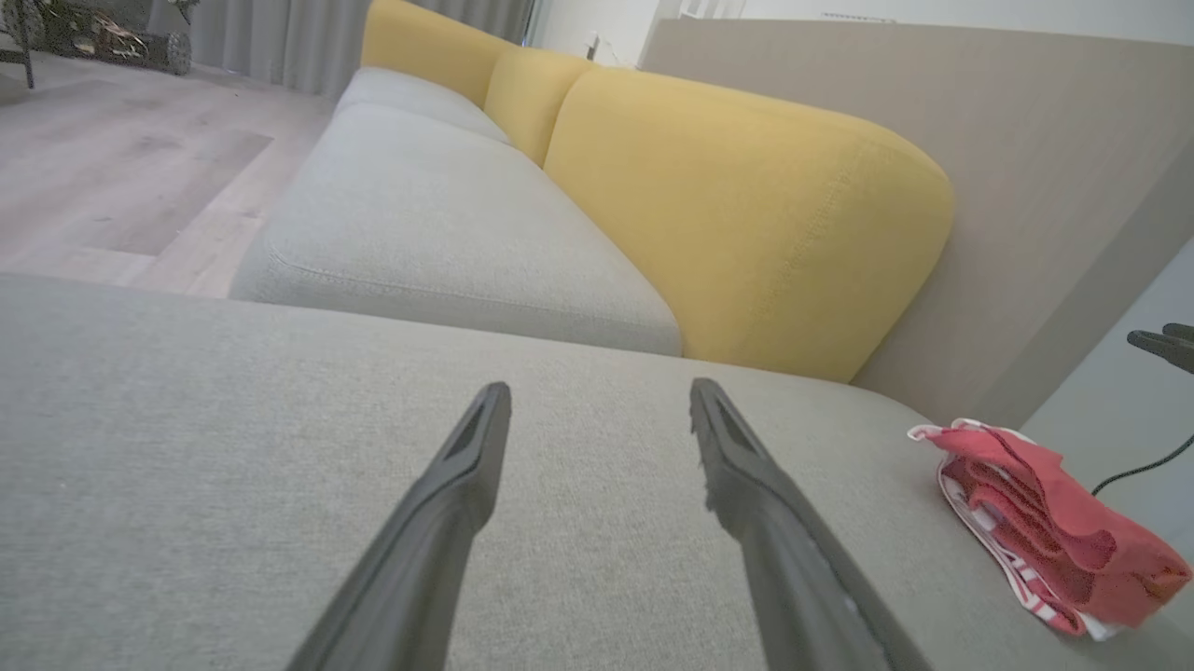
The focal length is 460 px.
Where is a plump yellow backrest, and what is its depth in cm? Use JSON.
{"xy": [772, 206], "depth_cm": 61.9}
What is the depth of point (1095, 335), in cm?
65.8
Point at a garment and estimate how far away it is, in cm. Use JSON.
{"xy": [1092, 569], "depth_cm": 28.8}
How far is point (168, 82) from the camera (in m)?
2.017
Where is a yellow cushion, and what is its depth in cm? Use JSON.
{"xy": [536, 73], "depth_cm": 164.9}
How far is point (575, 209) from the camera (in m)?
0.951
